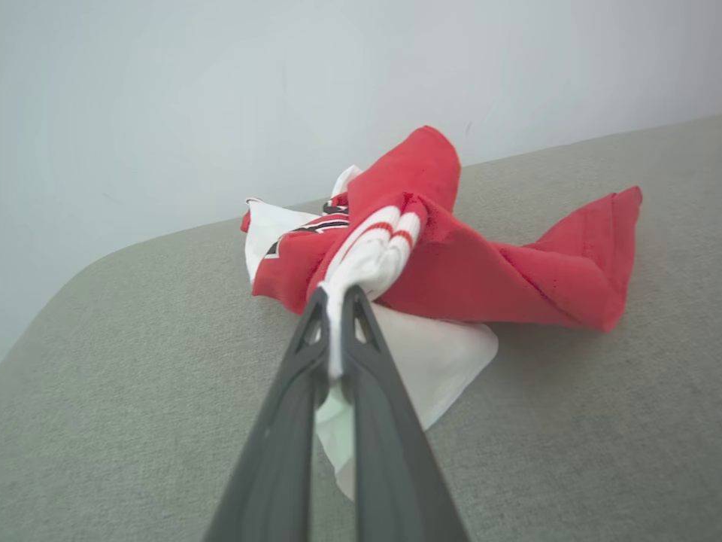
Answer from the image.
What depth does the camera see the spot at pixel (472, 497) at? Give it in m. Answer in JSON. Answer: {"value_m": 0.16}
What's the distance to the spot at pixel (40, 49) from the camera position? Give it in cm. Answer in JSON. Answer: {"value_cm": 45}
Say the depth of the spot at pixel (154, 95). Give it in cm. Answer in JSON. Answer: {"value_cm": 50}
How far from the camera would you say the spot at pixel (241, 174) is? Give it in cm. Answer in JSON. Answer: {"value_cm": 58}
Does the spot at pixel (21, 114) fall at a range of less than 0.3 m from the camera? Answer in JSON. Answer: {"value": false}
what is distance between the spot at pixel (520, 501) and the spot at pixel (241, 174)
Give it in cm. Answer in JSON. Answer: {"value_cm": 55}
